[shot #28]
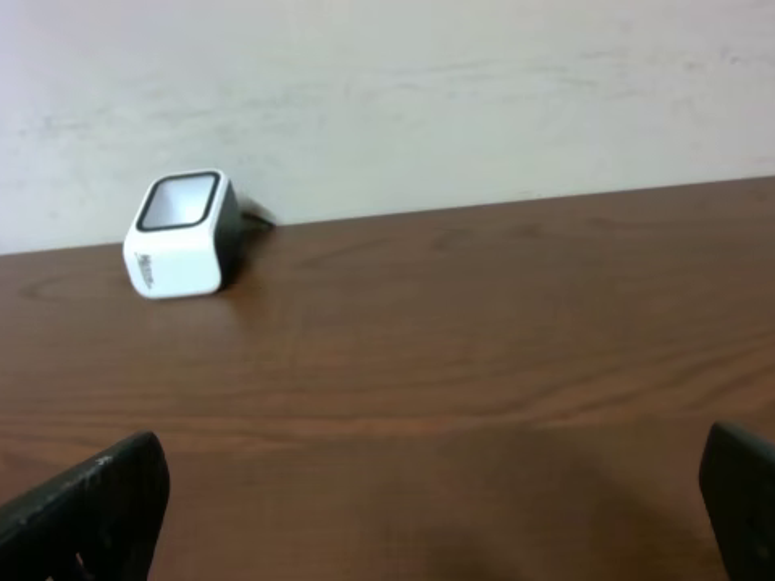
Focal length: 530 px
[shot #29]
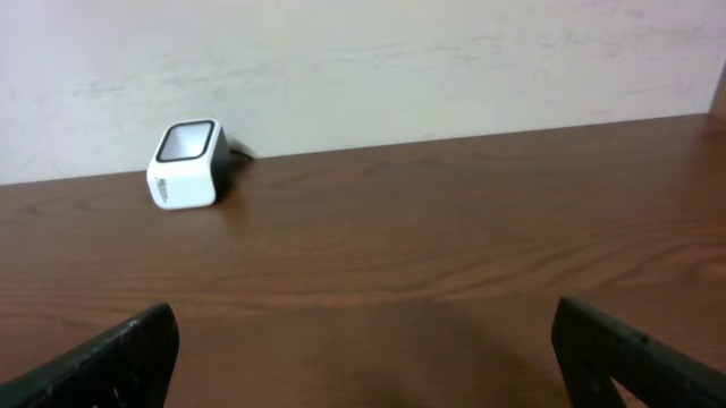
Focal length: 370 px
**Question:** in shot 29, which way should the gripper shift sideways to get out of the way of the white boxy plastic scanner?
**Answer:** Right.

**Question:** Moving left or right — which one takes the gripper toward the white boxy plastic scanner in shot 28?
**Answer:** Left.

